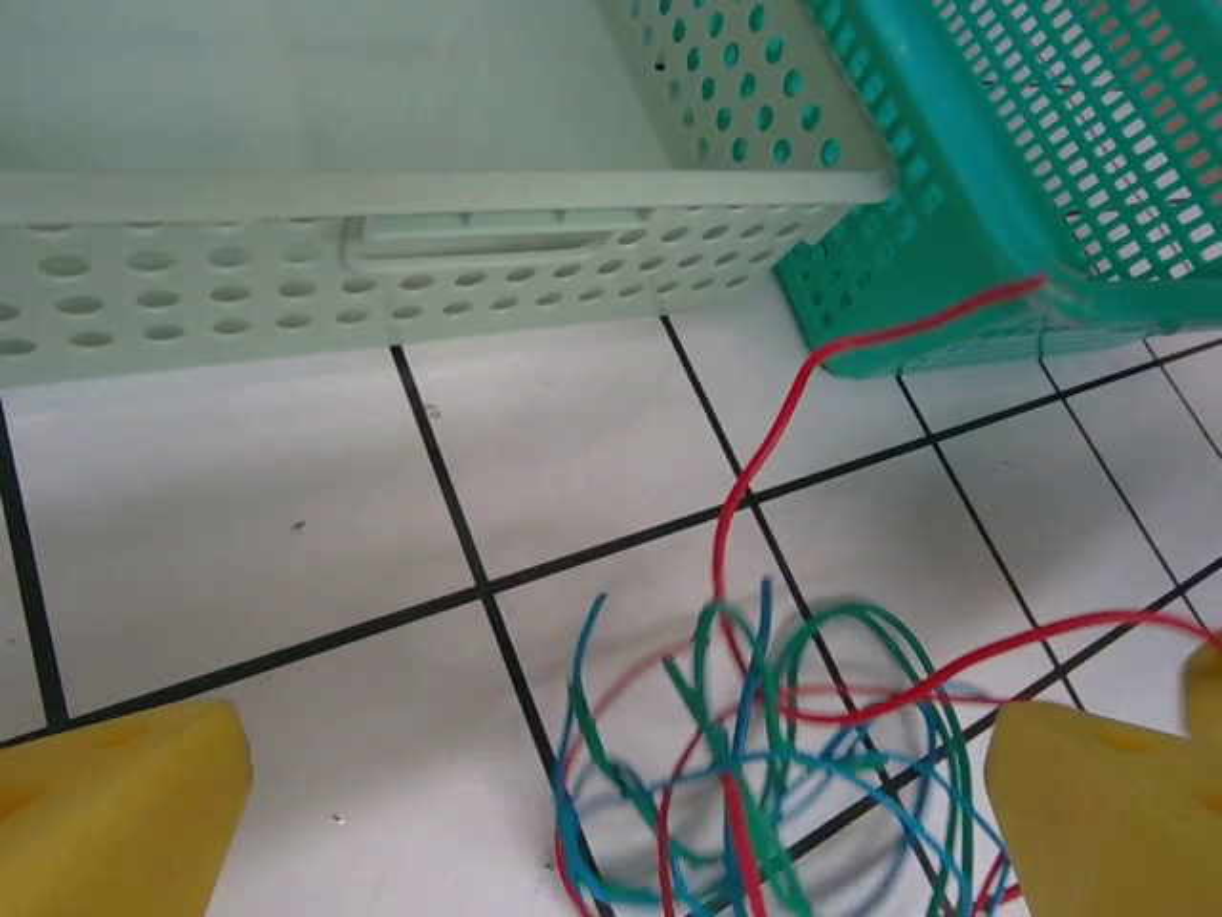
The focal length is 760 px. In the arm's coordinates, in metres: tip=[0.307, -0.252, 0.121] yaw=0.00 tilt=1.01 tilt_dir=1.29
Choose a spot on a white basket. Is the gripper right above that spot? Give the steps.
White basket: pixel (239, 180)
Going straight down, the gripper lands at: (430, 798)
Error right in the picture ≈ -0.064 m
Error up in the picture ≈ 0.095 m
Picture right, in the arm's axes = (cos(yaw), sin(yaw)) = (cos(0.00), sin(0.00)) = (1.000, 0.000)
Picture up, in the arm's axes = (-sin(yaw), cos(yaw)) = (0.000, 1.000)
Move = error right × picture right + error up × picture up = -0.064 × (1.000, 0.000) + 0.095 × (0.000, 1.000) = (-0.064, 0.095) m
Target = tip + move = (0.307, -0.252) + (-0.064, 0.095) = (0.243, -0.157) m
Length of the move = √((-0.064)² + 0.095²) = 0.115 m
Lined up (within 0.02 m)? 0.115 ≥ 0.02, so no
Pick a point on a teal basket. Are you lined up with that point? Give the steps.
Teal basket: pixel (1051, 125)
Going straight down, the gripper lands at: (430, 798)
Error right in the picture ≈ 0.281 m
Error up in the picture ≈ 0.332 m
Picture right, in the arm's axes = (cos(yaw), sin(yaw)) = (cos(0.00), sin(0.00)) = (1.000, 0.000)
Picture up, in the arm's axes = (-sin(yaw), cos(yaw)) = (0.000, 1.000)
Move = error right × picture right + error up × picture up = 0.281 × (1.000, 0.000) + 0.332 × (0.000, 1.000) = (0.281, 0.332) m
Target = tip + move = (0.307, -0.252) + (0.281, 0.332) = (0.588, 0.080) m
Length of the move = √(0.281² + 0.332²) = 0.435 m
Lined up (within 0.02 m)? 0.435 ≥ 0.02, so no
